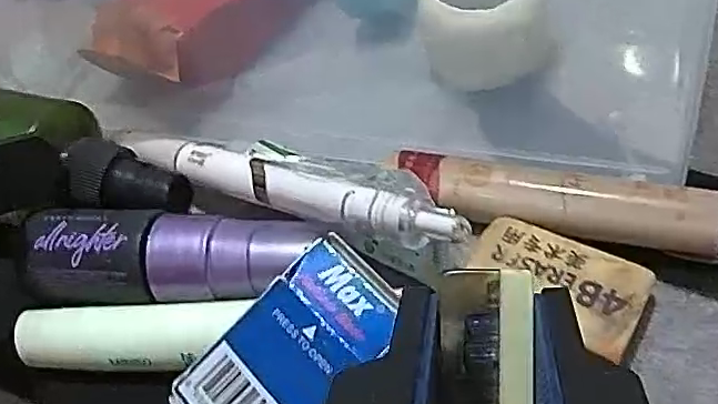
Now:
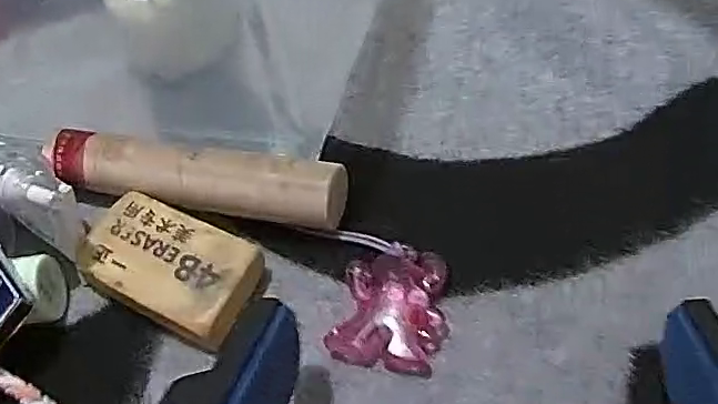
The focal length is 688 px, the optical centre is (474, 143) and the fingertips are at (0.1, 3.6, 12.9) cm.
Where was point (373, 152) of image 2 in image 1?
out of view
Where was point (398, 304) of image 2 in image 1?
out of view
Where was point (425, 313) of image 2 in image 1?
out of view
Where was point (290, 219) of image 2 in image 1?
[678, 246]
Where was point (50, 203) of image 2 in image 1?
[448, 230]
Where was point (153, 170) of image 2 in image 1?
[531, 196]
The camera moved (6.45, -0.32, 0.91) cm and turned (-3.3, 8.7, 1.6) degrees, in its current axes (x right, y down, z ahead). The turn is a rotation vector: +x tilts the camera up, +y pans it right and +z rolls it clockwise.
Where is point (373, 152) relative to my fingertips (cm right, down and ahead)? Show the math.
Match in image 1: out of view, so can't triangulate
Depth by eye ≈ 16.8 cm
Right of the camera = (x - centre x) · depth / focal length = (373 - 474) · 16.8 / 688 = -2.5 cm
Down from the camera = (y - centre y) · depth / focal length = (152 - 143) · 16.8 / 688 = 0.2 cm
From the fingertips = (right, down, depth) - fingertips = (-2.5, 0.2, 16.8) - (0.1, 3.6, 12.9) = (-2.6, -3.4, 3.9) cm
Between the fingers? no
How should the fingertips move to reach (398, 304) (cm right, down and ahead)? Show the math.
Match in image 1: out of view, so can't triangulate
Depth by eye ≈ 13.7 cm
Right of the camera = (x - centre x) · depth / focal length = (398 - 474) · 13.7 / 688 = -1.5 cm
Down from the camera = (y - centre y) · depth / focal length = (304 - 143) · 13.7 / 688 = 3.2 cm
From the fingertips = (right, down, depth) - fingertips = (-1.5, 3.2, 13.7) - (0.1, 3.6, 12.9) = (-1.6, -0.4, 0.8) cm
Between the fingers? maybe
